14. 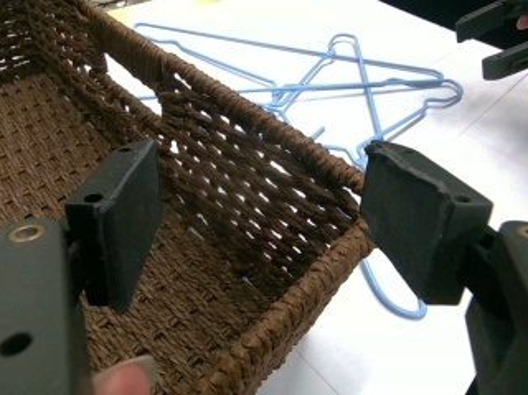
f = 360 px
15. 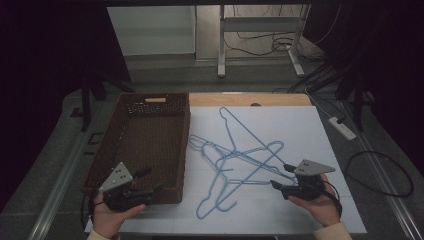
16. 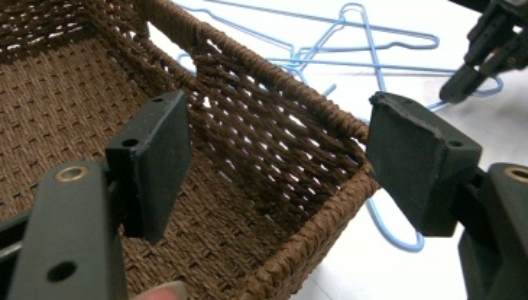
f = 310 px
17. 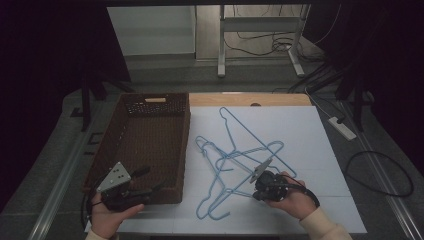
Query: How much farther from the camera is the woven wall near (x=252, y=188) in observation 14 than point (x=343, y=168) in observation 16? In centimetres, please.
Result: 2.6
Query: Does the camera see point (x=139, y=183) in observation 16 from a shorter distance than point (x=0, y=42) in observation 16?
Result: Yes
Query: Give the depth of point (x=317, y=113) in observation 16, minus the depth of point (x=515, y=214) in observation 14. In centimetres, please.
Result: -15.8
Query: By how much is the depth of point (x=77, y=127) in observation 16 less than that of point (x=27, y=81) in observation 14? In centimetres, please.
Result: 5.8
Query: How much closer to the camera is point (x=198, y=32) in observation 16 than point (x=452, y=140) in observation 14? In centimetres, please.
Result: 17.2
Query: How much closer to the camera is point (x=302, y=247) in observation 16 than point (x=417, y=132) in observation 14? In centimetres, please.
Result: 27.4
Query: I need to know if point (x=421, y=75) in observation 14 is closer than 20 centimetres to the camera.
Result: No
